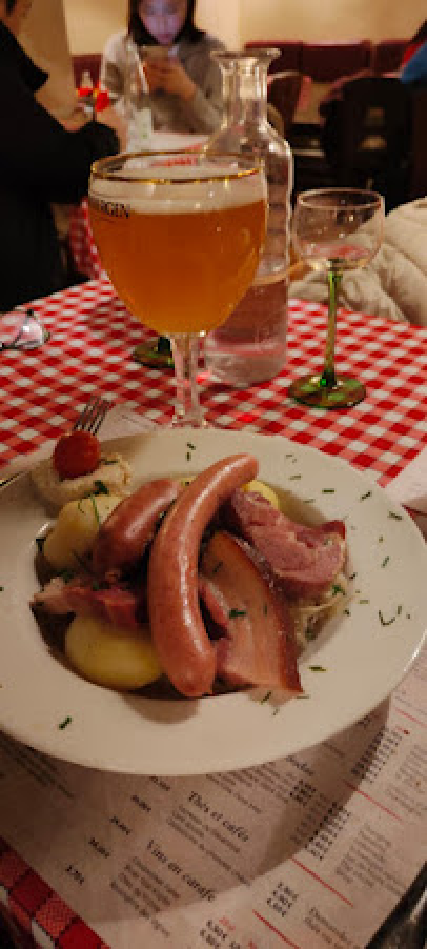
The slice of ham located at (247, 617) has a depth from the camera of 0.50 metres.
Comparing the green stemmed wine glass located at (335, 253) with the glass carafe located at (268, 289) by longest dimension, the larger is the glass carafe.
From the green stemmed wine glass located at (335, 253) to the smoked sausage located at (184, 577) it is 0.37 metres.
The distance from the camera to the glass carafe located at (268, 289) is 0.78 metres.
